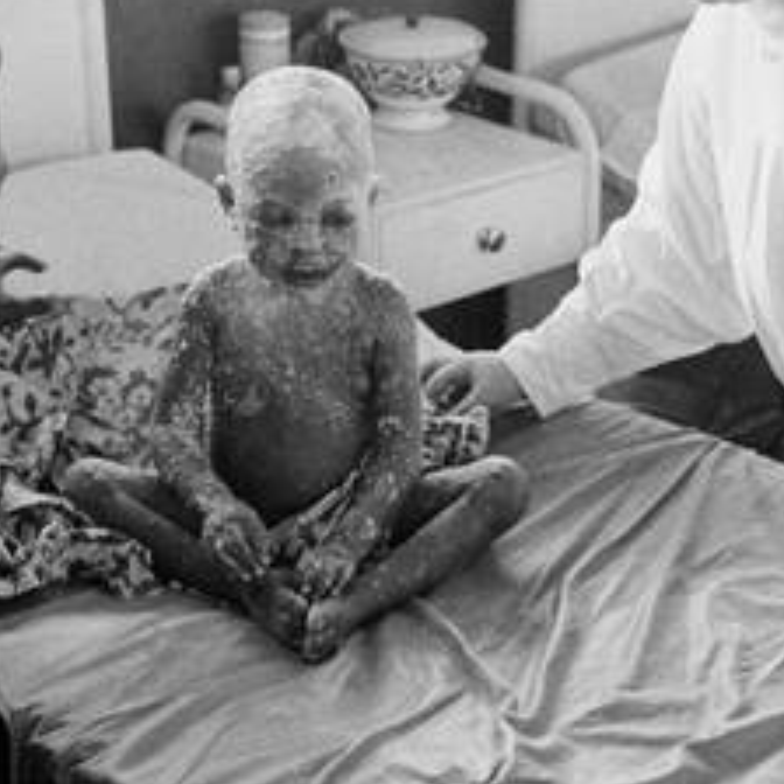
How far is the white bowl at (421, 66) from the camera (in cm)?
375.6
